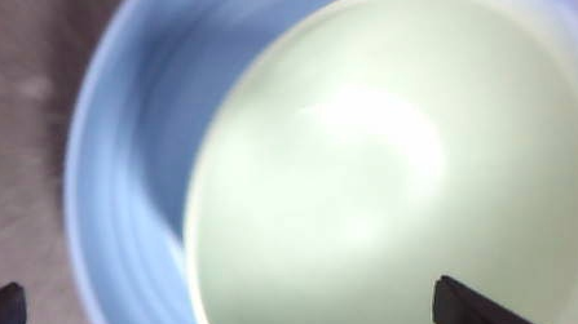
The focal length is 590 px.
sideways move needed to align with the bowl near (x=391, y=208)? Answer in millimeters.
I need to move sideways to line up with the bowl near (x=391, y=208), and the move is 60 millimeters right.
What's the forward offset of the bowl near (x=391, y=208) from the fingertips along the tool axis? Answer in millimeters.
The remaining forward travel before the fingers are even with the bowl near (x=391, y=208) is 99 millimeters.
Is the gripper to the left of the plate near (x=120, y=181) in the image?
No.
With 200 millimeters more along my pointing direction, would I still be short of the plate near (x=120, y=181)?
No.
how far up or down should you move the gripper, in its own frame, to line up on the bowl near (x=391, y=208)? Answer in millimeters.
The TCP, moving up or down in the gripper's own frame to center on the bowl near (x=391, y=208), needs to go 27 millimeters down.
